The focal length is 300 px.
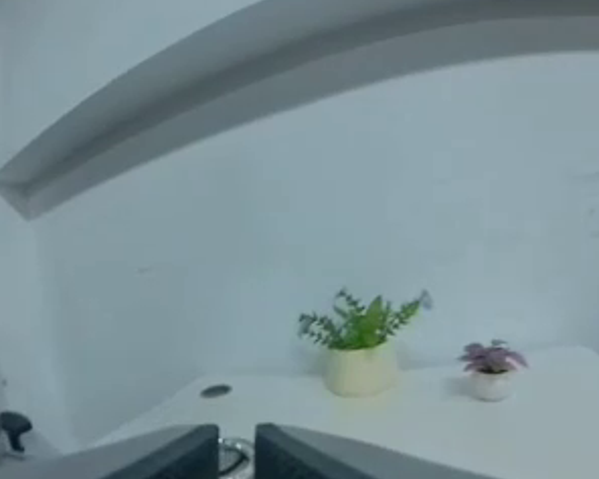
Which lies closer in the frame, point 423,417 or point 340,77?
point 423,417

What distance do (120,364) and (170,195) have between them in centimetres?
52.1

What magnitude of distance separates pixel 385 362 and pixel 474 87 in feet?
1.804

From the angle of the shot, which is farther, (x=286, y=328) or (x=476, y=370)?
(x=286, y=328)

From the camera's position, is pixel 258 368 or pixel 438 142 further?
pixel 258 368

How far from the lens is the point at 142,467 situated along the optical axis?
0.202ft

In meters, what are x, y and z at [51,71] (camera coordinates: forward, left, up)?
(0.656, 0.684, 0.518)

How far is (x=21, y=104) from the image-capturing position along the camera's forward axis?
27.31 inches

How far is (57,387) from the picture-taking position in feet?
2.687

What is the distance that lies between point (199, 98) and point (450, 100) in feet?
1.837

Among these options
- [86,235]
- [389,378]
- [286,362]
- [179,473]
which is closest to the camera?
[179,473]

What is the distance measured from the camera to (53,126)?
2.118 feet

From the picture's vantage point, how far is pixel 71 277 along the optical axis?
800 mm

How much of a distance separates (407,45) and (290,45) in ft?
0.828

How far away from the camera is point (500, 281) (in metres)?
0.542

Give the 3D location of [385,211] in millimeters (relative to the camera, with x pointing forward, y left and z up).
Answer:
(598, -166, 55)

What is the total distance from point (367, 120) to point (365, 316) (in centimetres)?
38.2

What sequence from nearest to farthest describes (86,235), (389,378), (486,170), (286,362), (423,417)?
(423,417) → (389,378) → (486,170) → (286,362) → (86,235)

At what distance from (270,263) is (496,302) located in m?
0.453

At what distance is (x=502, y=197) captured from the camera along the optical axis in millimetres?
549

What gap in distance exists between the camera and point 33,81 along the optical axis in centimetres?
68.3

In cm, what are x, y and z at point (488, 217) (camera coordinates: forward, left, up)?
(55.4, -35.6, 4.7)

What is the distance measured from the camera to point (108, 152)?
77.4 centimetres
